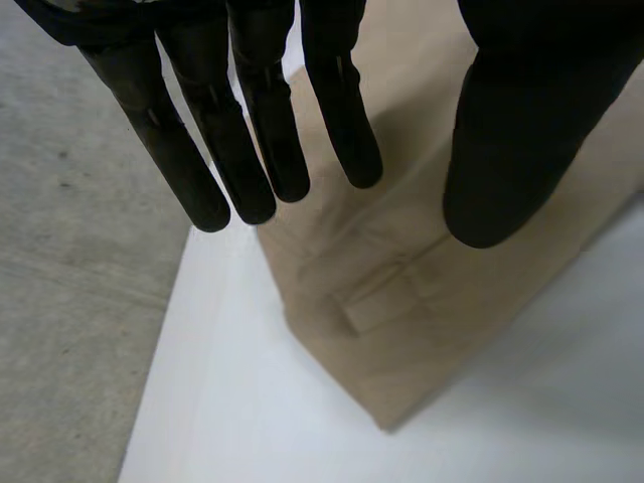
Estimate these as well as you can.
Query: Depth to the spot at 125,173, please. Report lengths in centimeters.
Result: 50.8 cm.
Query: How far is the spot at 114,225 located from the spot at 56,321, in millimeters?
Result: 126 mm.
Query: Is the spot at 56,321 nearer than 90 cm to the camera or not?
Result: Yep.
